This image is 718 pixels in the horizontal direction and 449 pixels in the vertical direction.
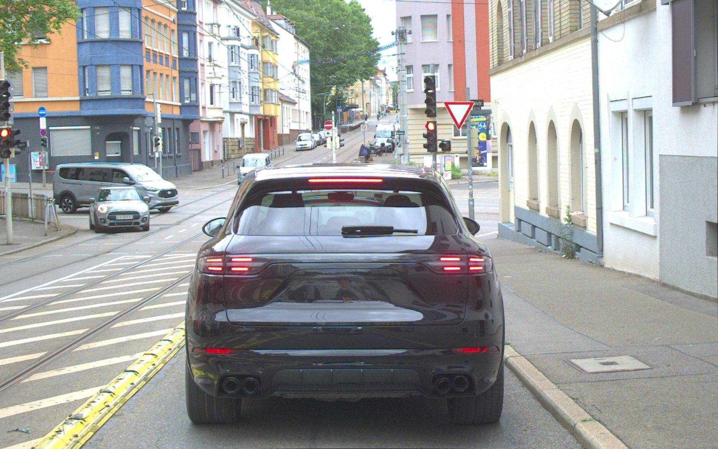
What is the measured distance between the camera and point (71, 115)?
75.5 m

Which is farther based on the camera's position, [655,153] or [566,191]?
[566,191]

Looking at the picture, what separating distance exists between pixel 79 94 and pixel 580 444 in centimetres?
7060

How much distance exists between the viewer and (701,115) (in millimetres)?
14997

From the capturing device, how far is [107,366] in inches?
434

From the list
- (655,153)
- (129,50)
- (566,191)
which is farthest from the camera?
(129,50)

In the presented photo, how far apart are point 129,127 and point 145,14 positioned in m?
6.66

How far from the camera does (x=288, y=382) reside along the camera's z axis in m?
7.16

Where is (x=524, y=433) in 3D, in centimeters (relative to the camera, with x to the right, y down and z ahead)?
(100, 126, 761)

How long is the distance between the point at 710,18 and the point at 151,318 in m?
7.33

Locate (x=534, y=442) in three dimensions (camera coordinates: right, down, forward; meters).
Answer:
(1.08, 1.34, 7.78)

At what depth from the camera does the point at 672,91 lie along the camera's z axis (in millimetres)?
16211

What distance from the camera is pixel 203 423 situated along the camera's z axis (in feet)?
24.8

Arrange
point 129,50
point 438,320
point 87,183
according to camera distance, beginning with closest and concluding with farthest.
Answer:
point 438,320 < point 87,183 < point 129,50

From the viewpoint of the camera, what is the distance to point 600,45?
2163 centimetres

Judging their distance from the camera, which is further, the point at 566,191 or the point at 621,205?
the point at 566,191

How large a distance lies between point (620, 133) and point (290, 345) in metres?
13.7

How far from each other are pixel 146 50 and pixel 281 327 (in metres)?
69.4

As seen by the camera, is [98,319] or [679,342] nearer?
[679,342]

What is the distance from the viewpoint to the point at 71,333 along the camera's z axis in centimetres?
1373

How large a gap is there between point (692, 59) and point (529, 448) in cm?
858

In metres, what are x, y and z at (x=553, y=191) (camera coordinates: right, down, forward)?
(4.17, -0.60, 27.14)

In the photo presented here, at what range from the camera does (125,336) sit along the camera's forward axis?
43.6 feet
